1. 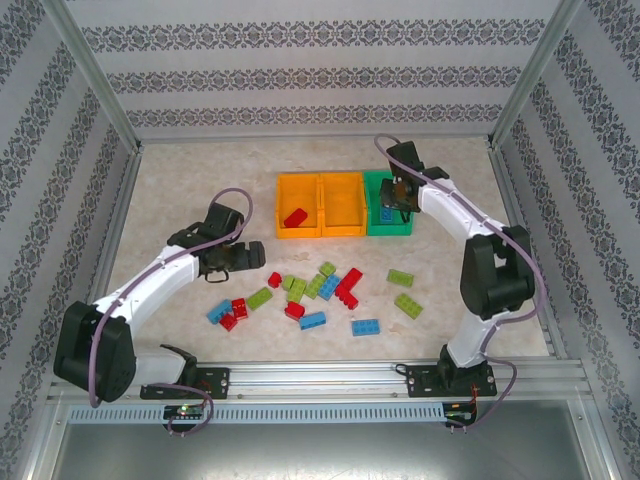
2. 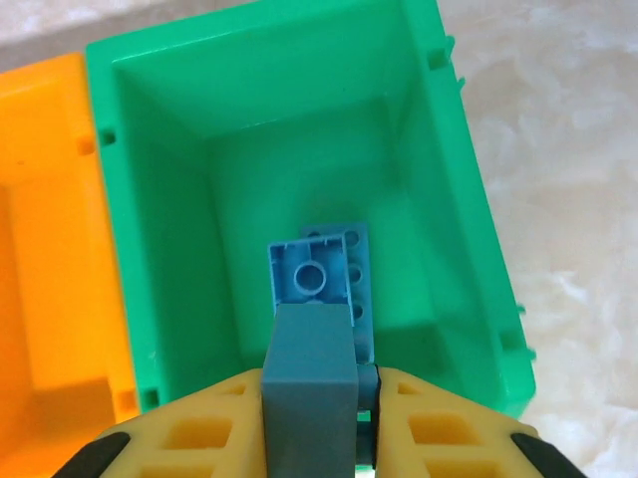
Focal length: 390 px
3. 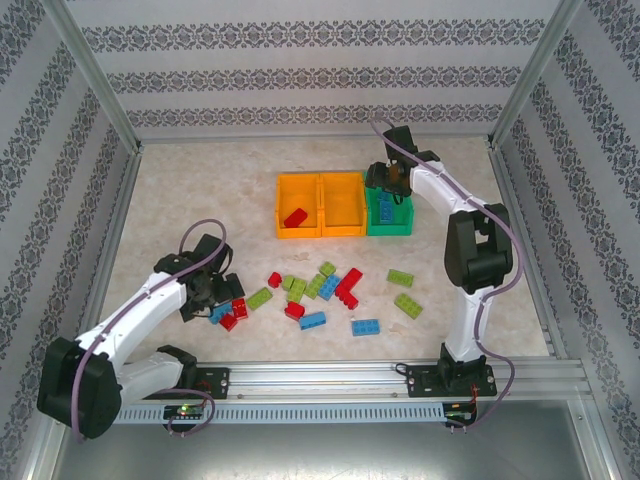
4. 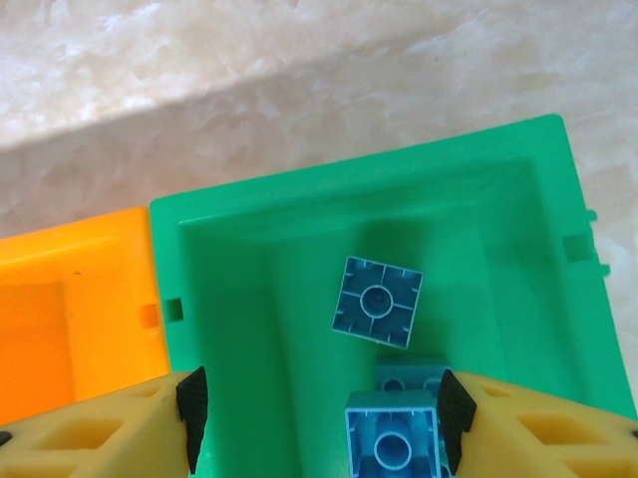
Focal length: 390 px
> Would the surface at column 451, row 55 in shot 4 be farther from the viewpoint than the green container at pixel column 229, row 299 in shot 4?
Yep
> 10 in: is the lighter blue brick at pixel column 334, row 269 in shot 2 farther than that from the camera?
Nope
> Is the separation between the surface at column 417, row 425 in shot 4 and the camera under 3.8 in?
Nope
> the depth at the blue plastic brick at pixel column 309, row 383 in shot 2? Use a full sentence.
In camera coordinates, the blue plastic brick at pixel column 309, row 383 in shot 2 has a depth of 2.8 in.
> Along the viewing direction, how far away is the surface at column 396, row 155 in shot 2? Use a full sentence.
By my estimate, the surface at column 396, row 155 in shot 2 is 7.8 in from the camera.
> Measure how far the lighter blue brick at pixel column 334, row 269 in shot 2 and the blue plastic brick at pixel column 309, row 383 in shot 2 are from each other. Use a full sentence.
The vector from the lighter blue brick at pixel column 334, row 269 in shot 2 to the blue plastic brick at pixel column 309, row 383 in shot 2 has a length of 3.5 in.
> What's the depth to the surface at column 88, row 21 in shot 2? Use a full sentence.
The z-distance from the camera to the surface at column 88, row 21 in shot 2 is 8.8 in.
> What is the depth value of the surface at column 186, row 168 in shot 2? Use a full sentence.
The camera is separated from the surface at column 186, row 168 in shot 2 by 7.0 in.
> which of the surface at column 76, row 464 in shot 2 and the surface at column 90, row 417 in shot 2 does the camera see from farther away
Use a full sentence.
Of the surface at column 76, row 464 in shot 2 and the surface at column 90, row 417 in shot 2, the more distant from the viewpoint is the surface at column 90, row 417 in shot 2.
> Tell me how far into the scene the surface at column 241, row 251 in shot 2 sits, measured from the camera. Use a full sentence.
The surface at column 241, row 251 in shot 2 lies at roughly 8.0 in from the camera.
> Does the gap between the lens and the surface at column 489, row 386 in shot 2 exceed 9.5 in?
Nope
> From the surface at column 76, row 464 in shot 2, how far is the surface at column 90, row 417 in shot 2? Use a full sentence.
The distance of the surface at column 76, row 464 in shot 2 from the surface at column 90, row 417 in shot 2 is about 7.4 in.
